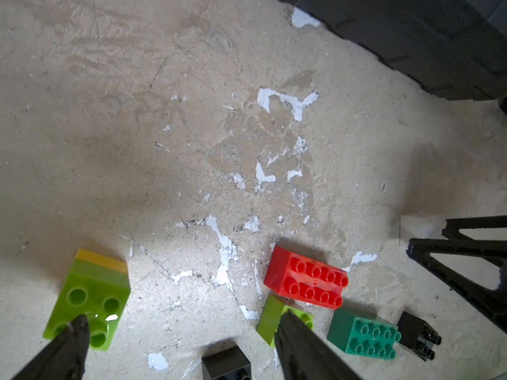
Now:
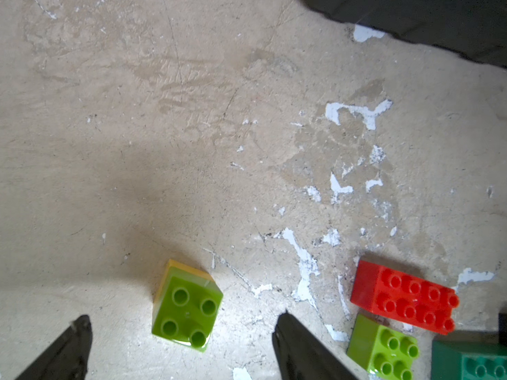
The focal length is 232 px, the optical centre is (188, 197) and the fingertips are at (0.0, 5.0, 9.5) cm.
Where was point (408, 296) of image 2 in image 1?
[310, 279]
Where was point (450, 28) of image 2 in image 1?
[373, 29]
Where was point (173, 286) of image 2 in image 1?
[69, 286]
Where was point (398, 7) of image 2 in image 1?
out of view
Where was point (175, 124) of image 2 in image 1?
[89, 91]
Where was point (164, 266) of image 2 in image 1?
[72, 256]
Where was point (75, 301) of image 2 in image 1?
out of view
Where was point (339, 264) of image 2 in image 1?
[256, 249]
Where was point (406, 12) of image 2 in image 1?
[340, 4]
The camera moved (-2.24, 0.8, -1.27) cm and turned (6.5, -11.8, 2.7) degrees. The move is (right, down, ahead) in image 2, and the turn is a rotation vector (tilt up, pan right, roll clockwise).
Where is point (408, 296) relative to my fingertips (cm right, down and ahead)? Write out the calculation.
Match in image 1: (310, 279)
Lens distortion: small
Without the rotation = (310, 279) rotated by (-6.5, 11.8, -2.7) degrees = (394, 317)
Parallax in y = 317 - 296 = 21 px
Pixels from centre = 317 - 197 = 120 px
Depth = (focal length * move down - pixels from centre * move ahead) / parallax = (232 * 0.8 - 120 * (-1.27)) / 21 = (185.6 - (-152.4)) / 21 = 338 / 21 = 16.1 cm
Right of the camera ~ 15.3 cm
Down from the camera ~ 6.5 cm
From the fingertips = (right, down, depth) - fingertips = (15.3, 6.5, 16.1) - (0.0, 5.0, 9.5) = (15.3, 1.5, 6.6) cm
Is that point where the fingertips would close? no
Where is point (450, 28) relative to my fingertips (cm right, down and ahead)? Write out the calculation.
Match in image 1: (373, 29)
Lens distortion: small
Without the rotation = (373, 29) rotated by (-6.5, 11.8, -2.7) degrees = (437, 27)
Parallax in x = 437 - 450 = -13 px
Pixels from centre = 437 - 188 = 249 px
Depth = (focal length * move right - pixels from centre * move ahead) / parallax = (232 * (-2.24) - 249 * (-1.27)) / (-13) = (-519.68 - (-316.23)) / (-13) = -203.45 / (-13) = 15.6 cm
Right of the camera ~ 17.7 cm
Down from the camera ~ -10.7 cm
From the fingertips = (right, down, depth) - fingertips = (17.7, -10.7, 15.6) - (0.0, 5.0, 9.5) = (17.7, -15.7, 6.1) cm
Is that point where the fingertips would close? no
